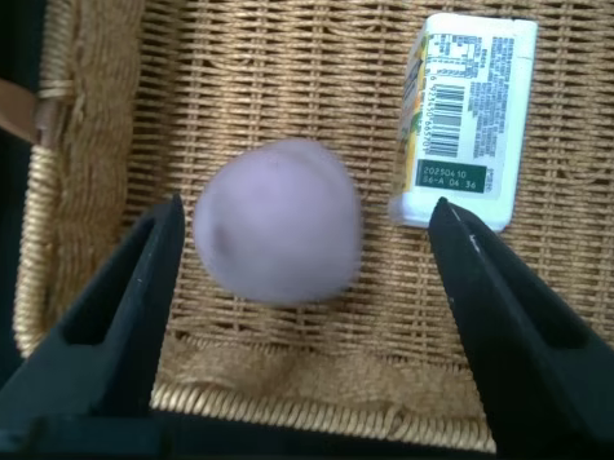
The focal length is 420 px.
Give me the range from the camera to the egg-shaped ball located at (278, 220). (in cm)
15.6 cm.

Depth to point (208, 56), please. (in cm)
20.6 cm.

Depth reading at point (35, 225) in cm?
13.8 cm.

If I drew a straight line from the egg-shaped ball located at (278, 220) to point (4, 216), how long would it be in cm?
15.3 cm.

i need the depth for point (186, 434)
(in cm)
20.2 cm.

